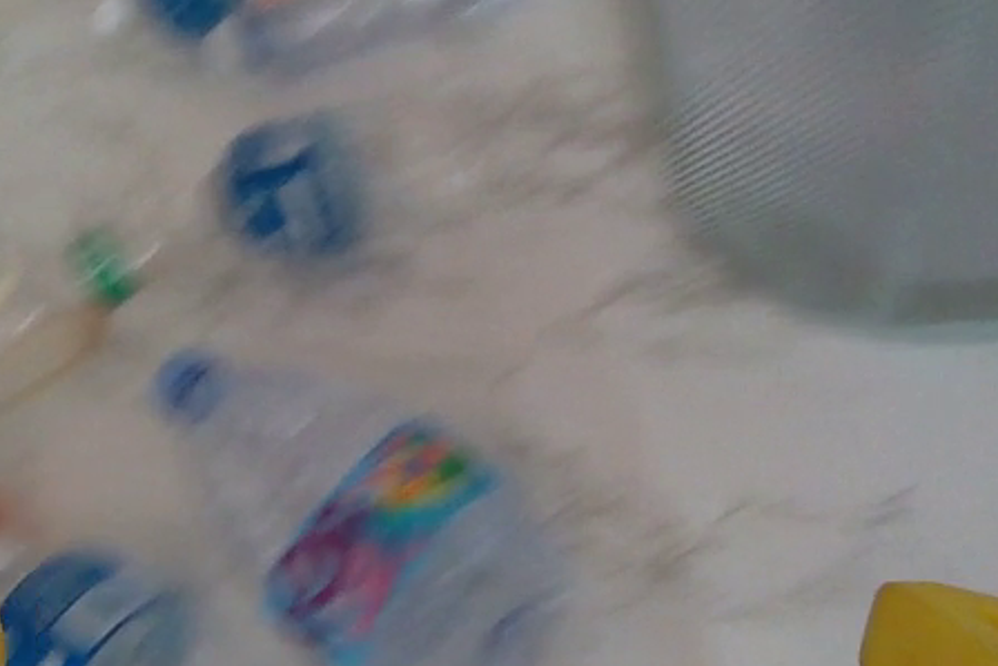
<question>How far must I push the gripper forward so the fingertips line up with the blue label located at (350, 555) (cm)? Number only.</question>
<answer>16.5</answer>
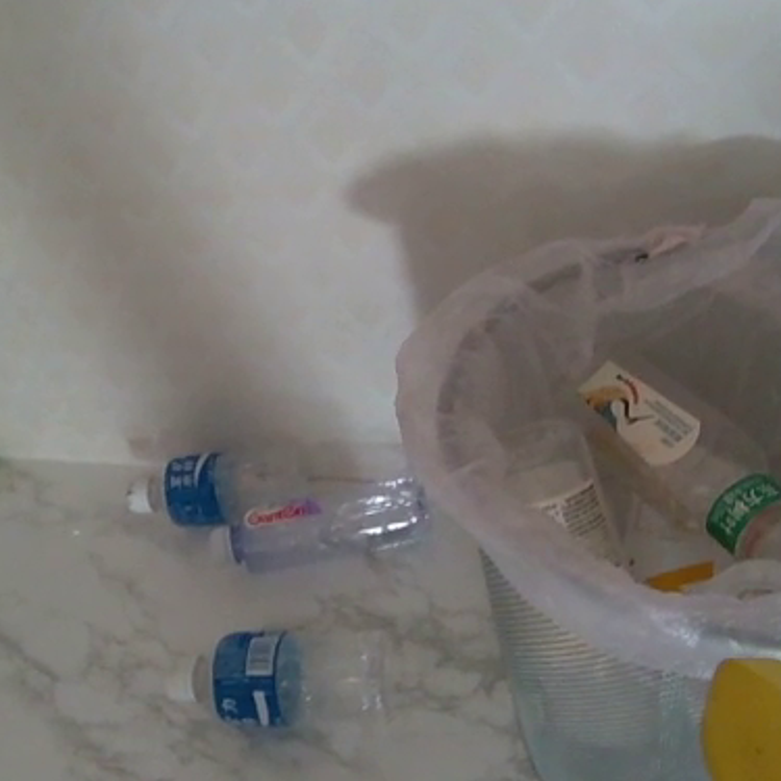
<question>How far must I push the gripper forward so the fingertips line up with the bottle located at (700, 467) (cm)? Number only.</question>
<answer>28.0</answer>
